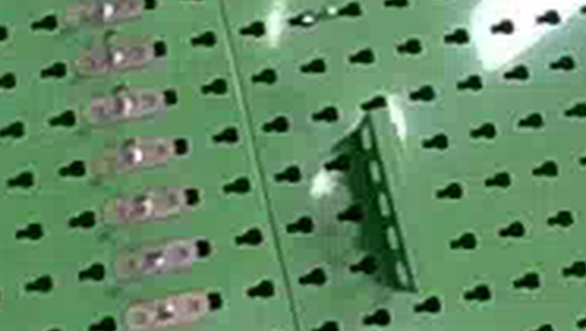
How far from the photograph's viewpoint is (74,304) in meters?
0.611

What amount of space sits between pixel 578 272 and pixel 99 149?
485 millimetres

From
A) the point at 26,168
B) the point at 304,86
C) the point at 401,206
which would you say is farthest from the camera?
the point at 304,86

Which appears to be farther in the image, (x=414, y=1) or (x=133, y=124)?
(x=414, y=1)

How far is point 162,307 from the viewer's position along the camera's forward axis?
618 millimetres

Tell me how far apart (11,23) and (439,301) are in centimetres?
49.2

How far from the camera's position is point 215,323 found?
62.5cm

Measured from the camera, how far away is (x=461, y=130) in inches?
26.95

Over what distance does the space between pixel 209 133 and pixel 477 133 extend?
0.273 metres

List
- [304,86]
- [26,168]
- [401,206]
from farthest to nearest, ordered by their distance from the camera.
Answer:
[304,86] → [26,168] → [401,206]

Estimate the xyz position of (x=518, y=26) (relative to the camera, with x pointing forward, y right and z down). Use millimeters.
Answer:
(711, 226, -141)

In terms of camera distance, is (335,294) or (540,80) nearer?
(335,294)

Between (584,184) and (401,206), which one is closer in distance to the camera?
(401,206)

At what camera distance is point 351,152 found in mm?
664

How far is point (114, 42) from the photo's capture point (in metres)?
0.657

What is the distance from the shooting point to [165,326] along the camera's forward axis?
0.616 m

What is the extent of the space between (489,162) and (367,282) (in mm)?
170

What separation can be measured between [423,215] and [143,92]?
11.60 inches

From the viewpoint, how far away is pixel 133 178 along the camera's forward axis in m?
0.638

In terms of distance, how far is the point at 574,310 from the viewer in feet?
2.194

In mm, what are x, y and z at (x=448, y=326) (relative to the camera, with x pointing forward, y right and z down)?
(651, 144, 151)

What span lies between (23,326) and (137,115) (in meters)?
0.222

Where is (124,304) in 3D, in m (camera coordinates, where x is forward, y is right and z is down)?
(0.617, -0.156, 0.128)
